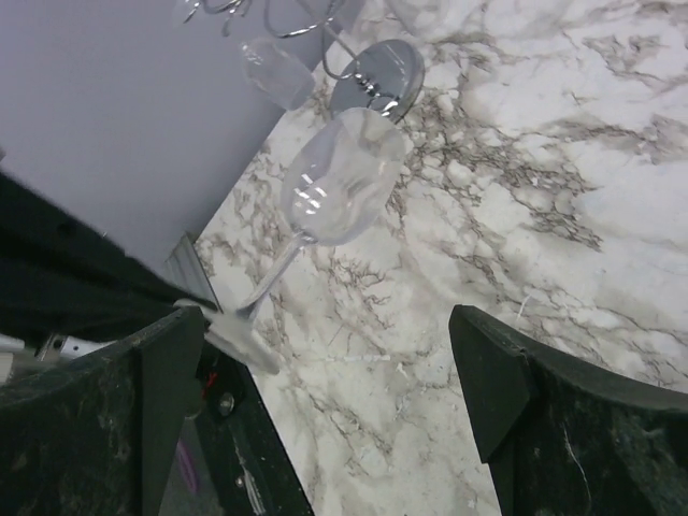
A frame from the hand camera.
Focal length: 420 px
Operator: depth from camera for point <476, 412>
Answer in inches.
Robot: Approx. 4.8 in.
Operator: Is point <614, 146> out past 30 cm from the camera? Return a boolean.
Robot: True
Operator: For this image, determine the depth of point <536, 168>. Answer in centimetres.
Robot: Approx. 39.8 cm.
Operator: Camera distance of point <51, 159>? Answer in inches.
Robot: Approx. 24.9 in.
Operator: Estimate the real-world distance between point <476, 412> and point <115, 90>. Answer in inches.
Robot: Approx. 27.4 in.
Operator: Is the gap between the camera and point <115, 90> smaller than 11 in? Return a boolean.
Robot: False
